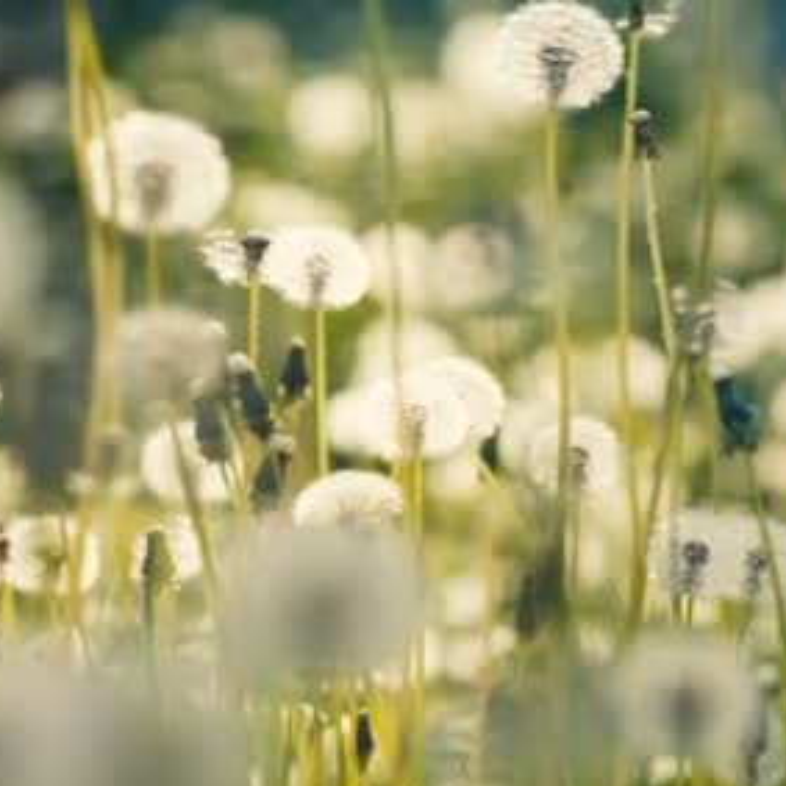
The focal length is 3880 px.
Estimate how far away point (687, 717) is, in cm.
100.2
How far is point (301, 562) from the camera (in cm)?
90.6
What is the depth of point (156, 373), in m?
0.996
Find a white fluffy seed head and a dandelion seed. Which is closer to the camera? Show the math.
White fluffy seed head: at (156, 173), depth ~ 112.5 cm
Dandelion seed: at (320, 604), depth ~ 90.2 cm
Depths: 90.2 < 112.5
Closer to the camera: dandelion seed
